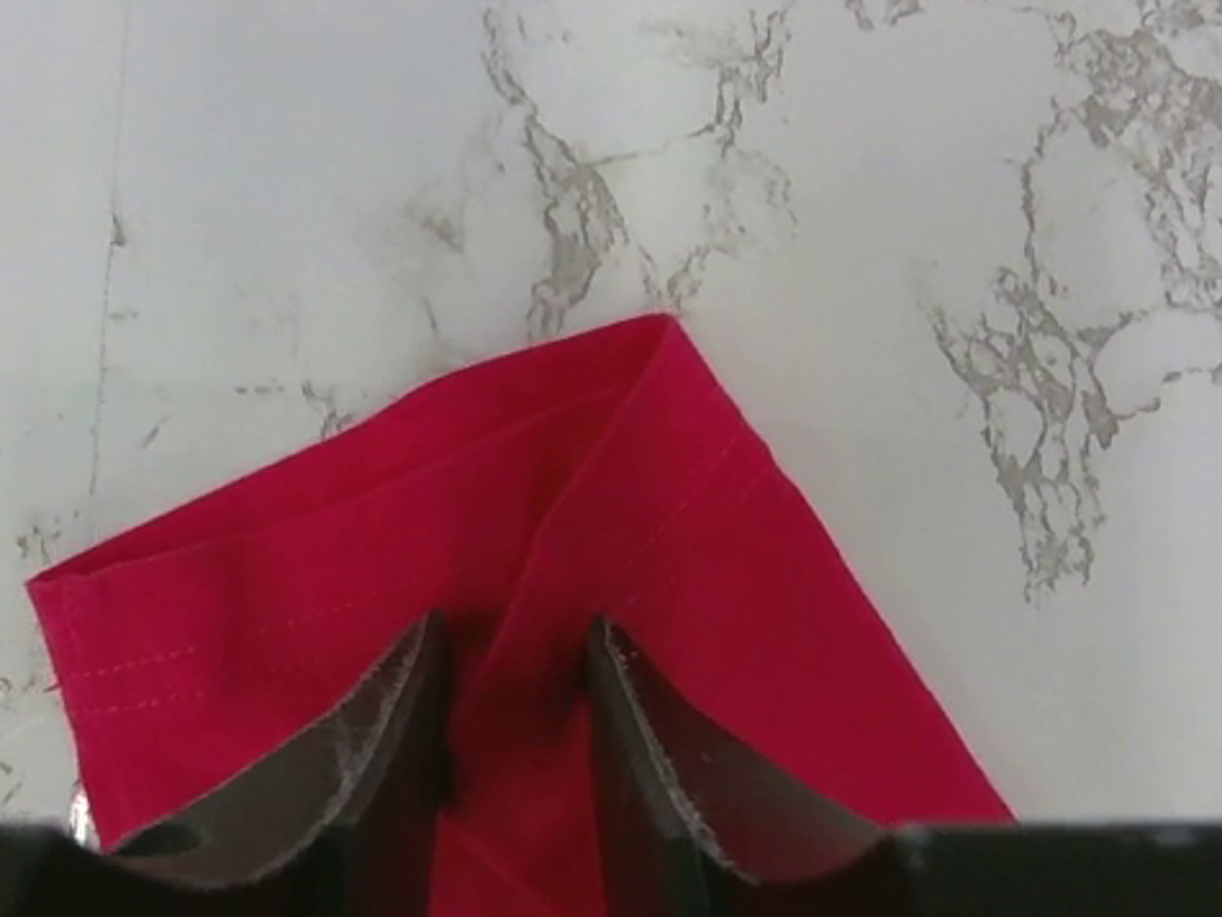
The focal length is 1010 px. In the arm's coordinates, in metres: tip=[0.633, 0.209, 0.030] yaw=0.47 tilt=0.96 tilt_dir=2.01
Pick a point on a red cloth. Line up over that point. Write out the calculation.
Red cloth: pixel (563, 481)
Where the gripper would land: (513, 647)
Error right in the image ~ 0.008 m
Error up in the image ~ 0.025 m
Image right, in the arm's axes = (cos(yaw), sin(yaw)) = (cos(0.47), sin(0.47)) = (0.892, 0.453)
Image up, in the arm's axes = (-sin(yaw), cos(yaw)) = (-0.453, 0.892)
Move = error right * image right + error up * image up = 0.008 * (0.892, 0.453) + 0.025 * (-0.453, 0.892) = (-0.004, 0.026) m
Goal = tip + move = (0.633, 0.209) + (-0.004, 0.026) = (0.629, 0.235) m
Length of the move = sqrt((-0.004)**2 + 0.026**2) = 0.026 m
Lined up before the move (within 0.02 m)? 0.026 >= 0.02, so no
